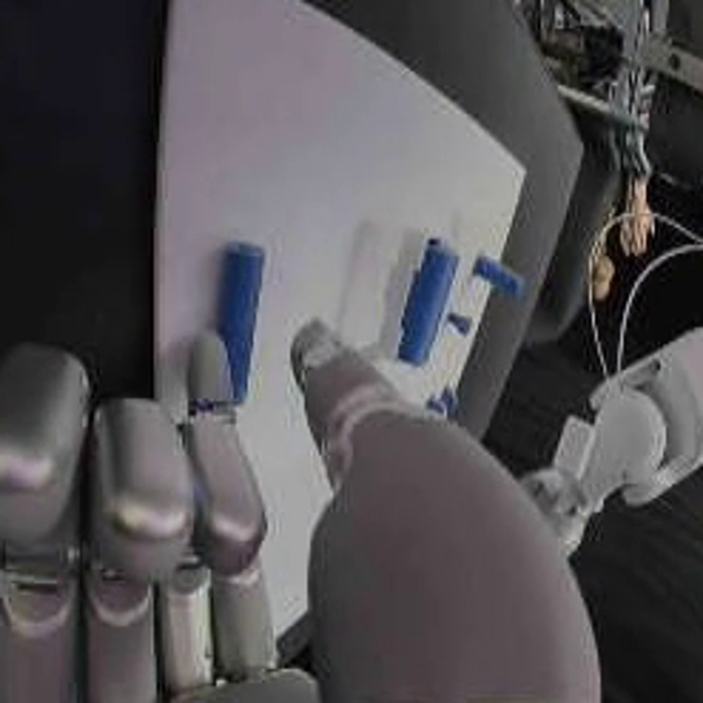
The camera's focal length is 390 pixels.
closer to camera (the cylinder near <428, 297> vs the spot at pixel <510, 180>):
cylinder near <428, 297>
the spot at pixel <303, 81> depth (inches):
5.3
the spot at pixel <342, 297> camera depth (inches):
7.9
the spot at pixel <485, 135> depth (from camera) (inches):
10.5
